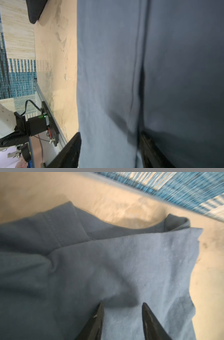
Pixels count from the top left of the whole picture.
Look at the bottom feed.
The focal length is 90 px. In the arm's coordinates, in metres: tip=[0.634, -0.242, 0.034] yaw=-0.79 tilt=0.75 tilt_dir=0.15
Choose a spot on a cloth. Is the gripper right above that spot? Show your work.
Cloth: at (138, 259)
Spot straight below the gripper: (119, 305)
Gap right in the picture ≈ 0.022 m
Gap up in the picture ≈ 0.046 m
Picture right, in the arm's axes = (cos(yaw), sin(yaw)) = (cos(-0.79), sin(-0.79)) = (0.704, -0.710)
Picture up, in the arm's axes = (-sin(yaw), cos(yaw)) = (0.710, 0.704)
Move = gap right × picture right + gap up × picture up = 0.022 × (0.704, -0.710) + 0.046 × (0.710, 0.704) = (0.048, 0.017) m
New position = tip + move = (0.634, -0.242) + (0.048, 0.017) = (0.682, -0.225) m
Distance to move = √(0.048² + 0.017²) = 0.051 m
Lined up (within 0.02 m)? 0.051 ≥ 0.02, so no
